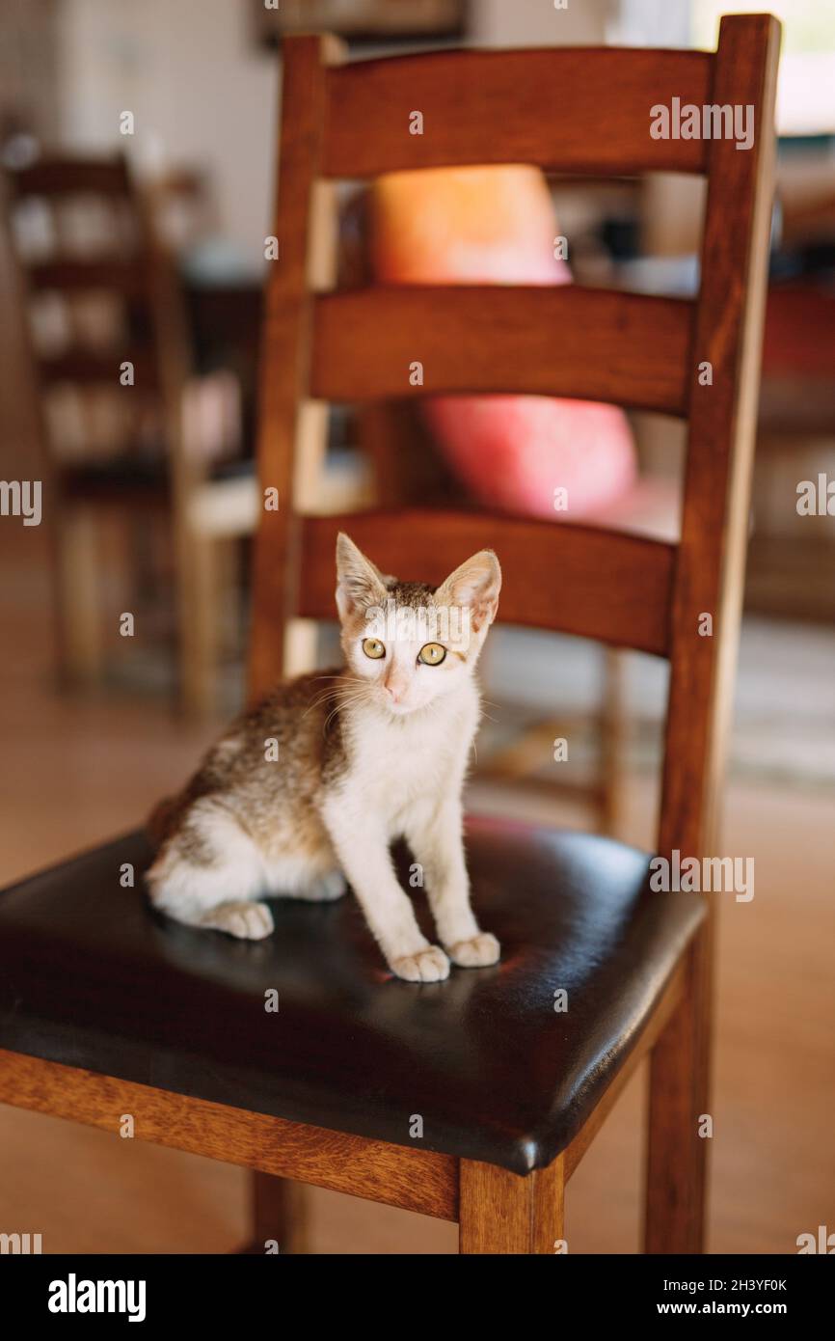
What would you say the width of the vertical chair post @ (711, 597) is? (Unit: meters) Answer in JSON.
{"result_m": 0.04}

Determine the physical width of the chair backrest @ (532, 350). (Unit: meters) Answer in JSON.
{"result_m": 0.35}

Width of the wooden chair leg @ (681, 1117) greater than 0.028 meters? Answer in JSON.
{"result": true}

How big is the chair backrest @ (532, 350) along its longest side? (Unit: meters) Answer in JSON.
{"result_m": 0.56}

